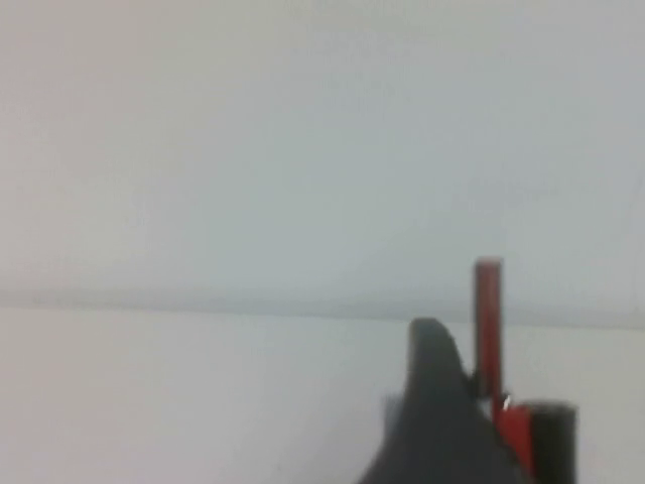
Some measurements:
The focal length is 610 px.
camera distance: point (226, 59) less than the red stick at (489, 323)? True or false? False
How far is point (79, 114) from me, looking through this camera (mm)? ~491 mm
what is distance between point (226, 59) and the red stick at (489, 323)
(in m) ~0.318 m
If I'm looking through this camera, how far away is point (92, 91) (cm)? ~47.5 cm
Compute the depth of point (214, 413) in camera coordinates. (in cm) ~42.3 cm
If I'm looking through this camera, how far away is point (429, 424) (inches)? ~3.0 in
